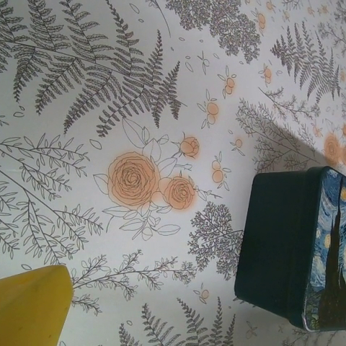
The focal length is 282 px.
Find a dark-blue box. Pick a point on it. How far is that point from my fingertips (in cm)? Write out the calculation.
Where the fingertips would meet: at (210, 276), depth ≈ 9.4 cm
Dark-blue box: at (296, 246), depth ≈ 22.1 cm
Forward = object depth - fingertip depth = 22.1 - 9.4 = 12.7 cm
Right of the fingertips ≈ 7.1 cm
Down from the fingertips ≈ 2.3 cm
Distance = √(forward² + right² + down²) = √(12.7² + 7.1² + 2.3²) = 14.7 cm
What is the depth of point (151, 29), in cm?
22.0
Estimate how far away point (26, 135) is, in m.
0.164
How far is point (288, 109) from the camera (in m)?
0.327
